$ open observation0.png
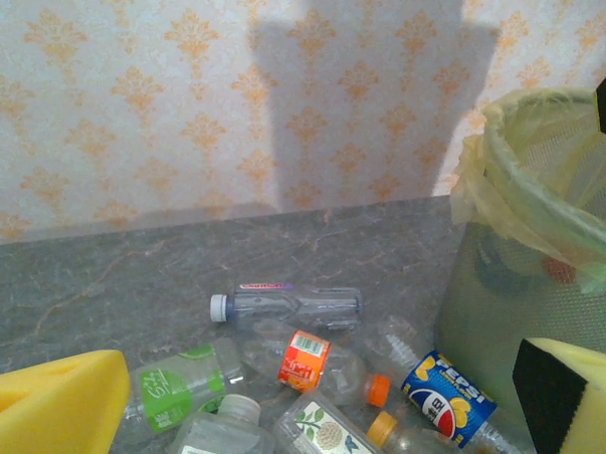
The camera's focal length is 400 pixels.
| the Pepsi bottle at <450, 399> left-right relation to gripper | Right. |
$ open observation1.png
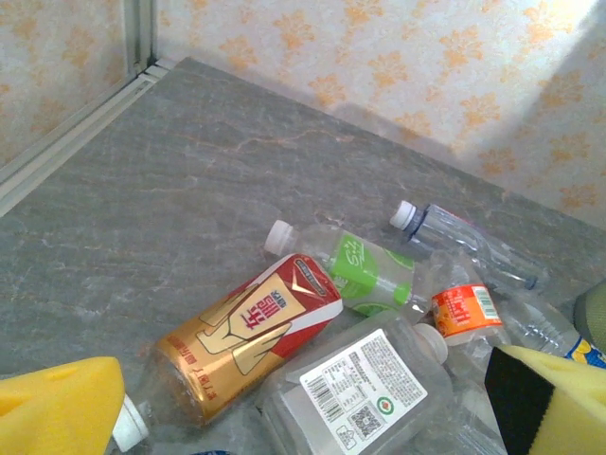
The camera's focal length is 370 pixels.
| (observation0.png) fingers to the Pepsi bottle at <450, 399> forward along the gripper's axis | 19.7 cm. |
